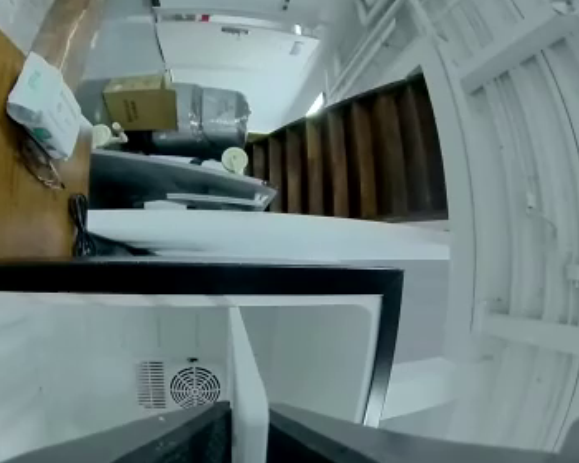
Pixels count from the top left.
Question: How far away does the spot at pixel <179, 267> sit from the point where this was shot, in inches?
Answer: 6.0 in

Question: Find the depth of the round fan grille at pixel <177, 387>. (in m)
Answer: 0.321 m

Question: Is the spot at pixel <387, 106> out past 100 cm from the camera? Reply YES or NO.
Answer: YES

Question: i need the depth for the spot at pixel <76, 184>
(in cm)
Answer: 48.0 cm

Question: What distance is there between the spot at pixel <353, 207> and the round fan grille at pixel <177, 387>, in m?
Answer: 2.335 m

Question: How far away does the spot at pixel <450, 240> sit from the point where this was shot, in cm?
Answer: 171.4 cm

